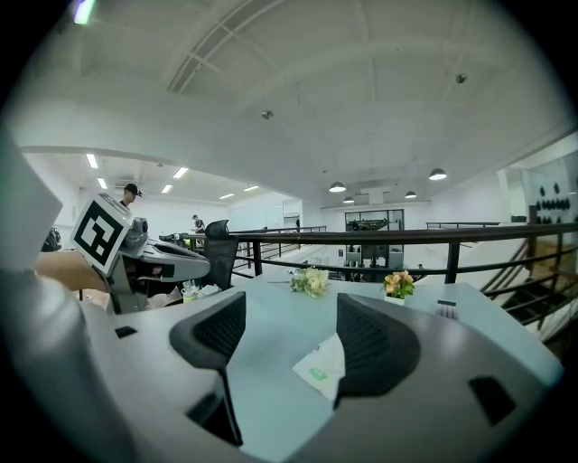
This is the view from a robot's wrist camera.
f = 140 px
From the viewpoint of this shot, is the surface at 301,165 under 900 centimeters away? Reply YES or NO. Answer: YES
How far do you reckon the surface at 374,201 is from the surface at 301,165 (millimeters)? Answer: about 3483 millimeters
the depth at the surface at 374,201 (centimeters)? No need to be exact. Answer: about 522 centimeters
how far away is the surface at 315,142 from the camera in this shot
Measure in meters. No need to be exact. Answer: about 3.22 meters
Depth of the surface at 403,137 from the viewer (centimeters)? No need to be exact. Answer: about 255 centimeters
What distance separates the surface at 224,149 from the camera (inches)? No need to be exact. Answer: about 93 inches
